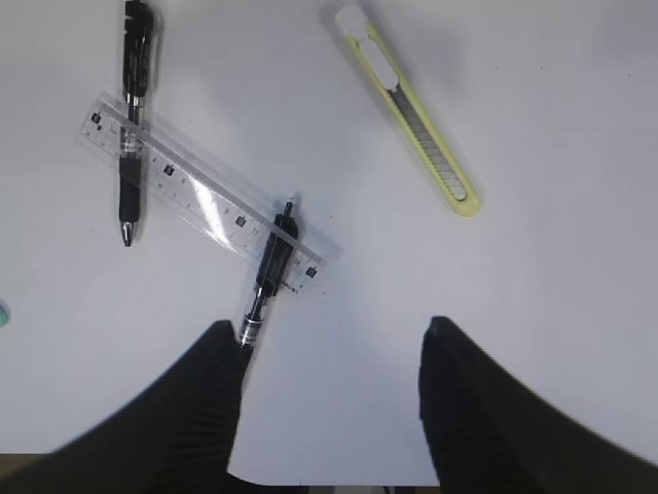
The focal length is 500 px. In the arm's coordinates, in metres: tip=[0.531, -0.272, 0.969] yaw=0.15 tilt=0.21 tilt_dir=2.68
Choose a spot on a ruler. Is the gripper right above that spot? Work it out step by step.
Ruler: pixel (204, 198)
Where the gripper would land: (371, 180)
Gap right in the image ≈ -0.095 m
Gap up in the image ≈ -0.011 m
Image right, in the arm's axes = (cos(yaw), sin(yaw)) = (cos(0.15), sin(0.15)) = (0.989, 0.149)
Image up, in the arm's axes = (-sin(yaw), cos(yaw)) = (-0.149, 0.989)
Move = gap right · image right + gap up · image up = -0.095 · (0.989, 0.149) + (-0.011) · (-0.149, 0.989) = (-0.092, -0.025) m
Goal = tip + move = (0.531, -0.272) + (-0.092, -0.025) = (0.439, -0.297) m
Distance to move = √((-0.092)² + (-0.025)²) = 0.095 m
Lined up (within 0.02 m)? 0.095 ≥ 0.02, so no
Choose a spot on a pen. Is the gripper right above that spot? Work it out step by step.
Pen: pixel (136, 41)
Where the gripper would land: (371, 180)
Gap right in the image ≈ -0.131 m
Gap up in the image ≈ 0.072 m
Image right, in the arm's axes = (cos(yaw), sin(yaw)) = (cos(0.15), sin(0.15)) = (0.989, 0.149)
Image up, in the arm's axes = (-sin(yaw), cos(yaw)) = (-0.149, 0.989)
Move = gap right · image right + gap up · image up = -0.131 · (0.989, 0.149) + 0.072 · (-0.149, 0.989) = (-0.140, 0.052) m
Goal = tip + move = (0.531, -0.272) + (-0.140, 0.052) = (0.391, -0.220) m
Distance to move = √((-0.140)² + 0.052²) = 0.149 m
Lined up (within 0.02 m)? 0.149 ≥ 0.02, so no
